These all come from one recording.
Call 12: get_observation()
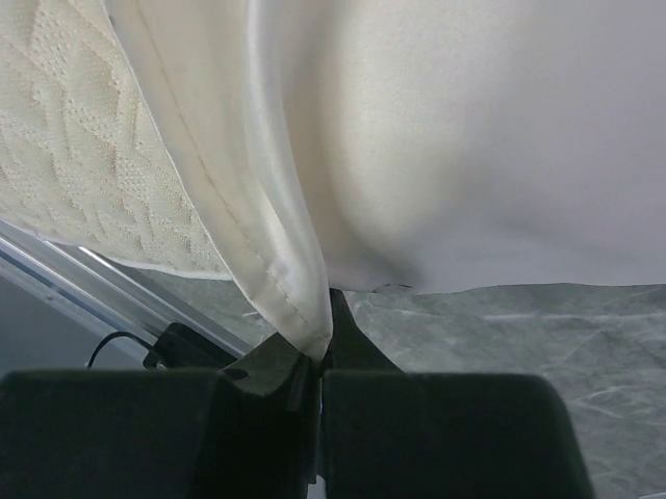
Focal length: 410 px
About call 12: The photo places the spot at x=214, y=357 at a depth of 29.7 cm.
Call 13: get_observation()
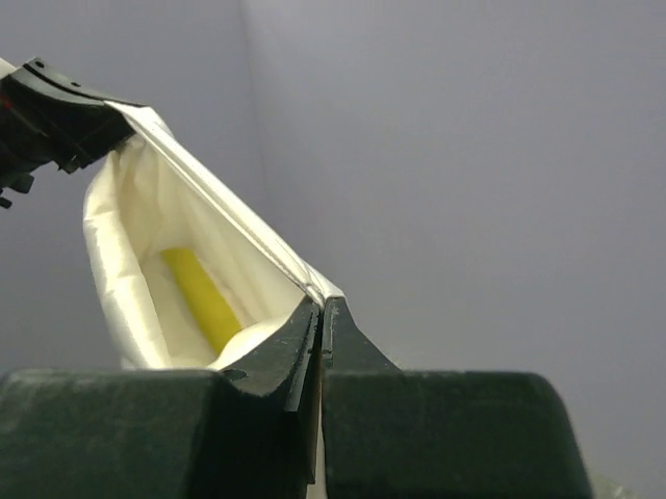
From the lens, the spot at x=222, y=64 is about 97.8 cm away.
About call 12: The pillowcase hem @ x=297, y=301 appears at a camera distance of 11.2 cm.
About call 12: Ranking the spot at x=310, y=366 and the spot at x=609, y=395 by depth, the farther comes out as the spot at x=609, y=395.
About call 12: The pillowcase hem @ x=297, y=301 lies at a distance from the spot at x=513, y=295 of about 13.6 cm.
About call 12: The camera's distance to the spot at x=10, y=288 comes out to 32.2 cm.
